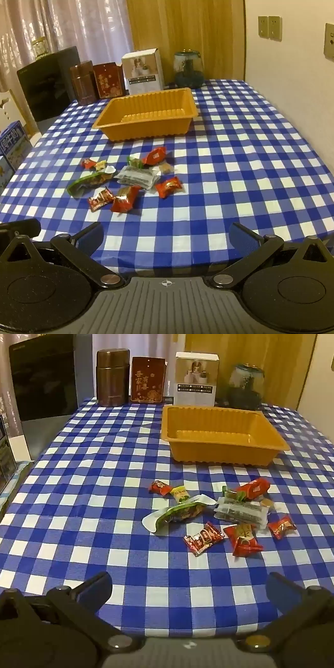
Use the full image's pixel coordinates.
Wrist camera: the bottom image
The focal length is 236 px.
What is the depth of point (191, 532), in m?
0.36
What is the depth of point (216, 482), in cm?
46.2
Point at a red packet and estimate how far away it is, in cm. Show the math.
Location: (245, 539)
Endpoints: (237, 524), (249, 555)
Span in pixels = √((249 − 237)² + (555 − 524)²) = 33 px
Actual span ≈ 4.8 cm
Distance from the camera = focal length × actual span ÷ span in pixels = 236 × 4.8 ÷ 33 = 34.3 cm
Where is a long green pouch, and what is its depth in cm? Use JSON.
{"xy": [177, 514], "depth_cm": 35.6}
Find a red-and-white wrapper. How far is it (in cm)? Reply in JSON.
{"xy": [204, 538], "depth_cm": 34.1}
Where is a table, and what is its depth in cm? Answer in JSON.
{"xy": [69, 493], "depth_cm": 39.1}
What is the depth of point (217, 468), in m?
0.50
